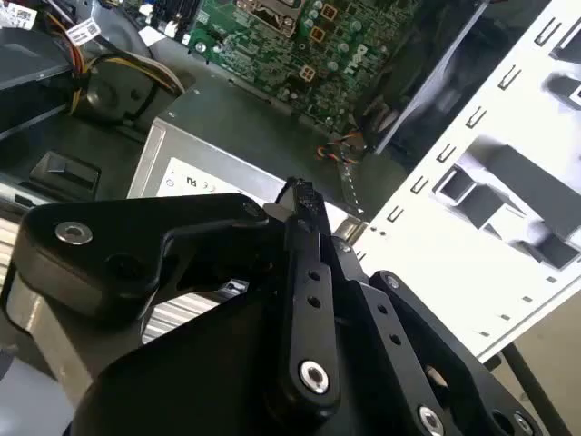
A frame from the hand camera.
What's the distance from my viewpoint to the surface at (336, 233) in m? A rough figure will do. 0.24
Distance from camera: which is greater, the surface at (127, 91) or the surface at (419, 47)? surface at (127, 91)
Which one's further back, the surface at (249, 263) or the surface at (446, 154)? surface at (446, 154)
how far between the surface at (249, 263) and the surface at (303, 242)
In m, please. A rough figure will do. 0.02
Straight-line distance, the surface at (127, 91) to the surface at (401, 126) in m? A rough figure will do. 0.27
Which has the lower depth value, the surface at (303, 242) or the surface at (401, 126)? surface at (303, 242)
For the log: distance between the surface at (419, 47) and the surface at (446, 154) in m? A rough figure will do. 0.08
